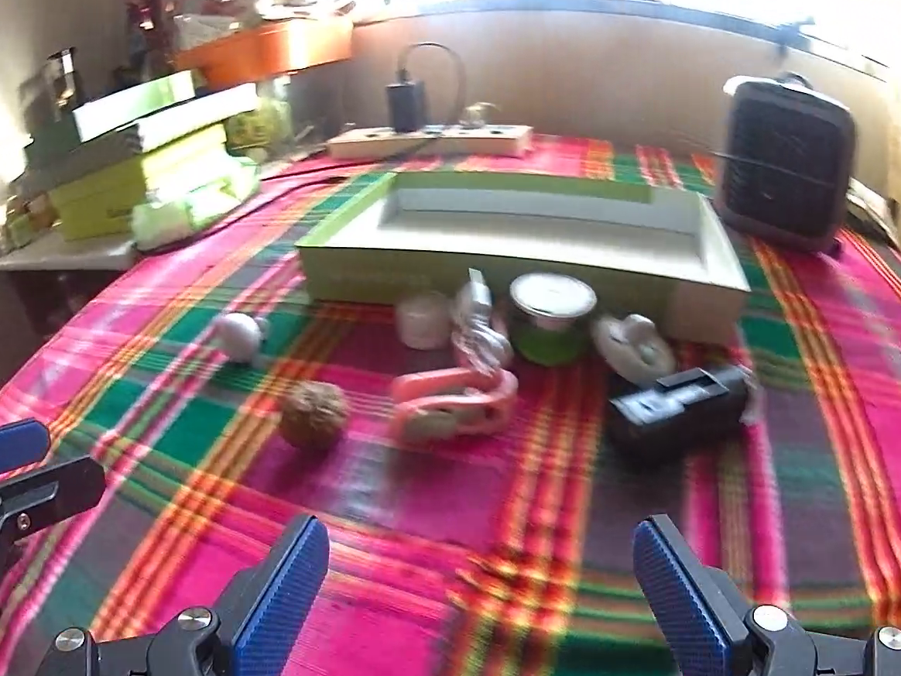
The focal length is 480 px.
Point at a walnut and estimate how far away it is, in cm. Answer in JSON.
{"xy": [314, 416], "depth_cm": 17.0}
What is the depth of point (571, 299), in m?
0.200
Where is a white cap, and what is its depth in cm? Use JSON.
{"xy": [424, 319], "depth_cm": 22.1}
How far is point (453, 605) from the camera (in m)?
0.135
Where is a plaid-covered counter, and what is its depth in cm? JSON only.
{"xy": [868, 458], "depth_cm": 16.1}
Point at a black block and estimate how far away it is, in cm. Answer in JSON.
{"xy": [678, 416], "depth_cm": 16.4}
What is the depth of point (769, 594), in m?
0.126
